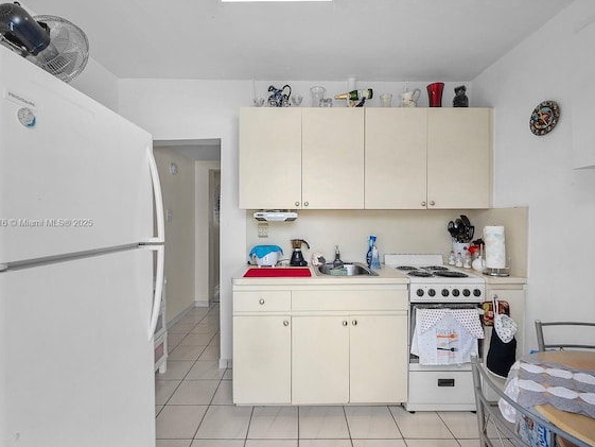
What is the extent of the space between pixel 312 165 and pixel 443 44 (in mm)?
1222

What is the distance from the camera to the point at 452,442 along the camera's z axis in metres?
1.73

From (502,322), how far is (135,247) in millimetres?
2097

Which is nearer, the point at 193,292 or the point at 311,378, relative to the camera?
the point at 311,378

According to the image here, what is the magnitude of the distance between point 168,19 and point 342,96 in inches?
50.9

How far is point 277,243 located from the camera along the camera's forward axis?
262 cm

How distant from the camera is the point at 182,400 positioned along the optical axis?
214 centimetres

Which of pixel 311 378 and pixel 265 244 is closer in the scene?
pixel 311 378

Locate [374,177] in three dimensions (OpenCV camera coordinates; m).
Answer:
(0.60, -0.35, 2.27)

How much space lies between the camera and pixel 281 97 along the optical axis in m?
2.36

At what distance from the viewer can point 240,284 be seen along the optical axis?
1.96m

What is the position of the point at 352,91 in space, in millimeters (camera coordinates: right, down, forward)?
(441, -1043, 2322)

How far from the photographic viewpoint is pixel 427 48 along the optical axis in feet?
6.81

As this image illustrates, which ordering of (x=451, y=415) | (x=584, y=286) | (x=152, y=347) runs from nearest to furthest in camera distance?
1. (x=152, y=347)
2. (x=584, y=286)
3. (x=451, y=415)

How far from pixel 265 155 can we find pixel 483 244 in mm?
1826

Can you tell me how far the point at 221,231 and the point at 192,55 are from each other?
138 centimetres

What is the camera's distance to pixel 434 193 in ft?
7.46

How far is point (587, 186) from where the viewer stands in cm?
157

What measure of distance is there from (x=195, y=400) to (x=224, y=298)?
2.54 feet

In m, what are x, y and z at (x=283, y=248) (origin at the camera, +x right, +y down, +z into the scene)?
(-0.12, 0.23, 2.61)

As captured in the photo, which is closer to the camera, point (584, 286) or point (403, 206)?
point (584, 286)

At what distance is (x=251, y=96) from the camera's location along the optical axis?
8.40 feet

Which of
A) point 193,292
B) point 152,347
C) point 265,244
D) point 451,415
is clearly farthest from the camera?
point 193,292
